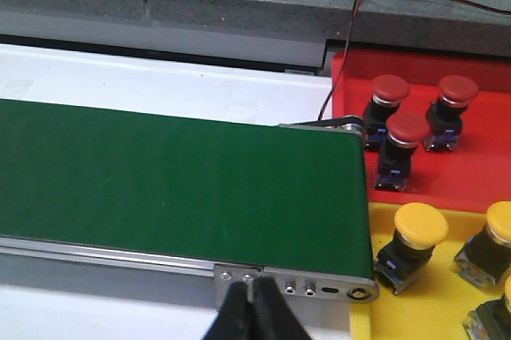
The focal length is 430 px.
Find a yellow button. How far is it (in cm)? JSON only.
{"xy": [419, 222], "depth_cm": 31.5}
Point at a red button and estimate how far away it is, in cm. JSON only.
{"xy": [389, 86], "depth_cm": 42.6}
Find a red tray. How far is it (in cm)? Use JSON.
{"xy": [490, 168], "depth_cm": 46.1}
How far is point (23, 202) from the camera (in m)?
0.329
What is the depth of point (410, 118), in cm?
39.0
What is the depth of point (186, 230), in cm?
31.6
